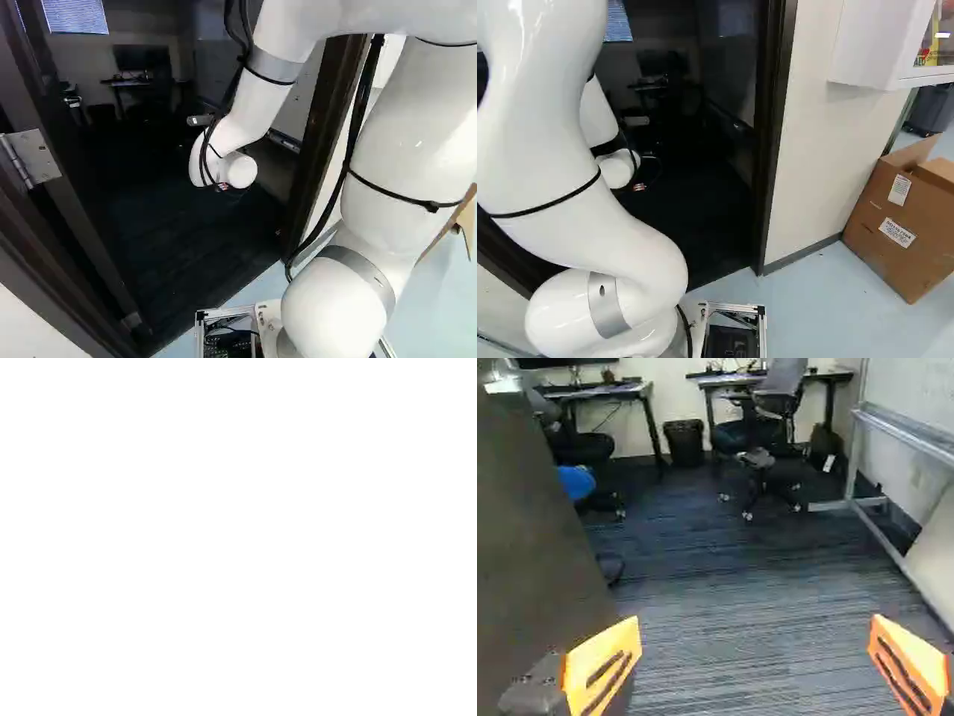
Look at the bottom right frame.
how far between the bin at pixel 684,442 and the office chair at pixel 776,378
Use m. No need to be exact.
Approximately 1.2 m.
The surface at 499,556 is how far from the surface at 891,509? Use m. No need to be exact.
2.1 m or so.
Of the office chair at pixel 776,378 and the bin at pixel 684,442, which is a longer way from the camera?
The more distant is the bin.
